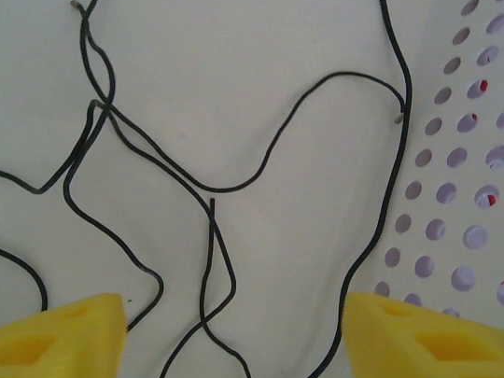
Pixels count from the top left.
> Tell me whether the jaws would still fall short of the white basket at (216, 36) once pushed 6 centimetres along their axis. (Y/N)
Y.
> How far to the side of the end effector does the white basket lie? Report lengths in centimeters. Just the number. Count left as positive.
0.6
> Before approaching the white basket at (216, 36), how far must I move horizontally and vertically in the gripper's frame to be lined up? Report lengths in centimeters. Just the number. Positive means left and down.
[0.6, -5.7]
